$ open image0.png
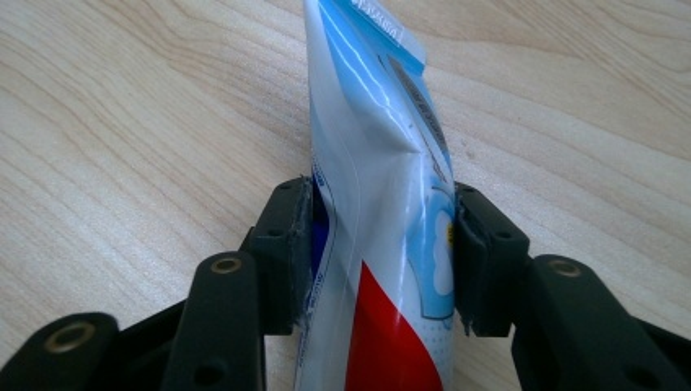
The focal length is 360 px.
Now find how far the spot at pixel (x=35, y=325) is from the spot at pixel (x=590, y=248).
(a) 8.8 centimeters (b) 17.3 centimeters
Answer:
b
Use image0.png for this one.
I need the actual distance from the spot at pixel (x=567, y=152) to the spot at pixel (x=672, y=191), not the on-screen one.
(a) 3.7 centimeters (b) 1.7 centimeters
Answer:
a
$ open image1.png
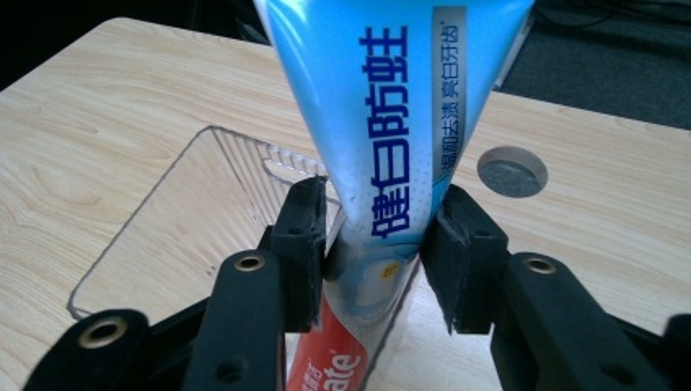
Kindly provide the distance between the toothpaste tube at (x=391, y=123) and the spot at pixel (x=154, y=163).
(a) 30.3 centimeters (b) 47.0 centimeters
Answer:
a
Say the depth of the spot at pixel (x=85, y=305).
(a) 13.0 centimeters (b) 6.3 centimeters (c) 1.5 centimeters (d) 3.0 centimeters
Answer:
a
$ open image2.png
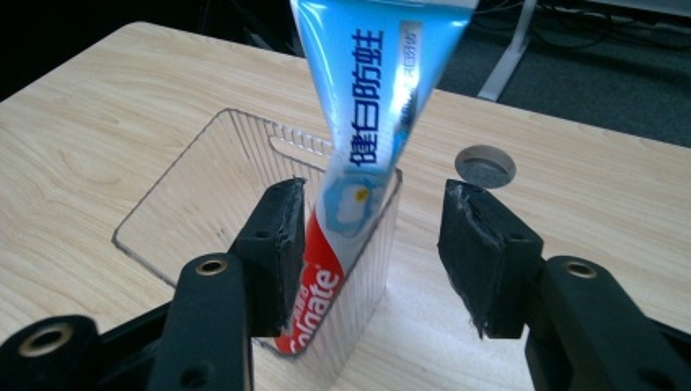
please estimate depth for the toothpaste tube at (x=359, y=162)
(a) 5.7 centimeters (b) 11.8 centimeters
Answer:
b
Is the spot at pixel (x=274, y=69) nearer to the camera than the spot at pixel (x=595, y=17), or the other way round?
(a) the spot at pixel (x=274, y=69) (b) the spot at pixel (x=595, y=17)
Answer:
a
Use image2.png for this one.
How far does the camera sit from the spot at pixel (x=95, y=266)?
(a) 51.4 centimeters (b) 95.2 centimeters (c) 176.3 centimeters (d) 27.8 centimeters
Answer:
d
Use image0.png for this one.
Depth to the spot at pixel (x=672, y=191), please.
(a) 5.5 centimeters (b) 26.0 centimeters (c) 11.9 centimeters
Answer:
c
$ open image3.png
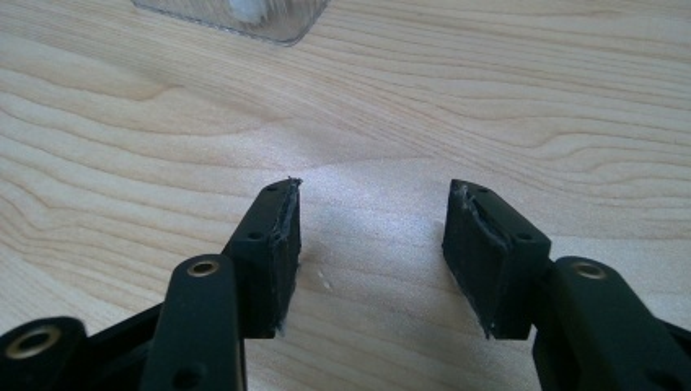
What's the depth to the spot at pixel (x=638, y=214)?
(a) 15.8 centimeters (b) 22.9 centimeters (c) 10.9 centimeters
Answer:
c
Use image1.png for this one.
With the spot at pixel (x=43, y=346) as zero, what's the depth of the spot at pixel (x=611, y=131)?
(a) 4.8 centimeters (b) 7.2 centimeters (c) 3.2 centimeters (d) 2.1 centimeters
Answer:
a
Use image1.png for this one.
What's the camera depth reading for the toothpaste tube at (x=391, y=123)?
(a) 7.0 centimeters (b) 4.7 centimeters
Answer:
a
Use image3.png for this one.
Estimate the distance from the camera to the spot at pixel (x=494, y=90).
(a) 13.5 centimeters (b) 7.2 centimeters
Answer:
a
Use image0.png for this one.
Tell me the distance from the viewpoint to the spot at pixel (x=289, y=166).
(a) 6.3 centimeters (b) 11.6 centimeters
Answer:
b
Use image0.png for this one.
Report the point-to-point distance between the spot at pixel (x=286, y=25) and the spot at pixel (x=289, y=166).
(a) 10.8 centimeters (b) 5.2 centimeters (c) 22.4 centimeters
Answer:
b
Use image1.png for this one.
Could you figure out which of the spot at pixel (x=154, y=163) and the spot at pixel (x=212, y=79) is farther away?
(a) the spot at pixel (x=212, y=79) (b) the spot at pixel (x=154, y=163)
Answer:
a
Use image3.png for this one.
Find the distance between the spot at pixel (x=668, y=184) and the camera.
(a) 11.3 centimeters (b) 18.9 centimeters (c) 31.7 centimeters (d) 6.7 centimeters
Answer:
a
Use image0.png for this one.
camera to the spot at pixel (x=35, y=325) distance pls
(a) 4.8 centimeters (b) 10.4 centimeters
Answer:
b
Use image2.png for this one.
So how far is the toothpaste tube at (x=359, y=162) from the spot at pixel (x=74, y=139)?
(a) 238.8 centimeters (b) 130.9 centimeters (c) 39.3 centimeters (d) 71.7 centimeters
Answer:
c
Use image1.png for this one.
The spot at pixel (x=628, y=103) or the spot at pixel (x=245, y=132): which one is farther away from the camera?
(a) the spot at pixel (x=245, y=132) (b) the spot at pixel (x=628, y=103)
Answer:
b
